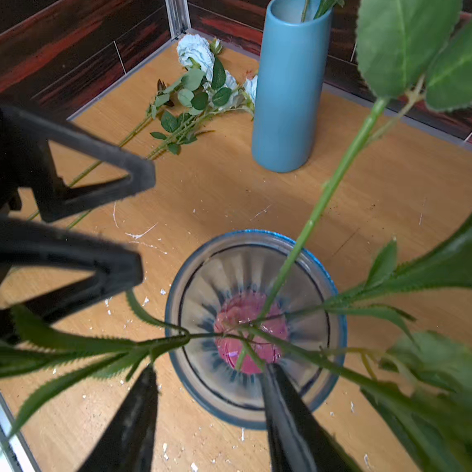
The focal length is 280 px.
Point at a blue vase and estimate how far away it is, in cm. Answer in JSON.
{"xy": [294, 41], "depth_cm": 31.2}
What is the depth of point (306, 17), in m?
0.338
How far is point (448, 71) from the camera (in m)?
0.105
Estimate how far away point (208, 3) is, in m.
0.659
